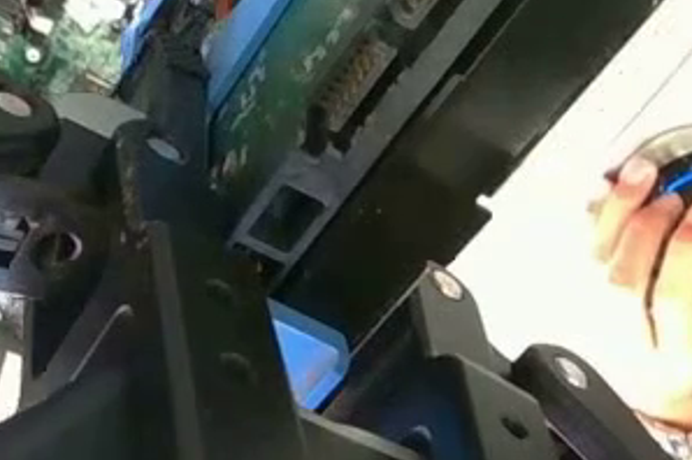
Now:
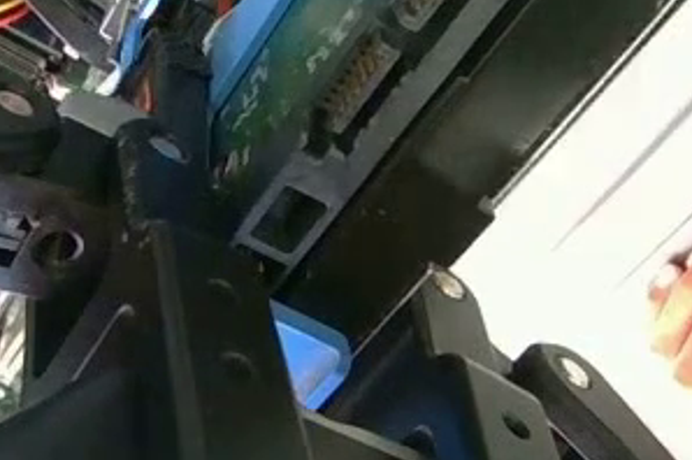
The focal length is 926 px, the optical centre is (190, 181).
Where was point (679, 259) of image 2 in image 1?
[612, 174]
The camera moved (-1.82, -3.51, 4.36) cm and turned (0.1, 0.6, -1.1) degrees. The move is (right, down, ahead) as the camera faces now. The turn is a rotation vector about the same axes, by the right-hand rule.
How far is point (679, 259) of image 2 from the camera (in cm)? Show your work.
In image 1: (612, 174)
Lens distortion: small
With the camera's turn undone = (612, 174) rotated by (-0.1, -0.6, 1.1) degrees = (600, 184)
Shift in x = 600 − 679 = -79 px
Pixels from centre = 600 − 190 = 410 px
Depth = (focal length × move right − pixels from centre × move ahead) / shift = (926 × (-1.82) − 410 × 4.36) / (-79) = (-1685.32 − 1787.6) / (-79) = -3472.92 / (-79) = 44.0 cm
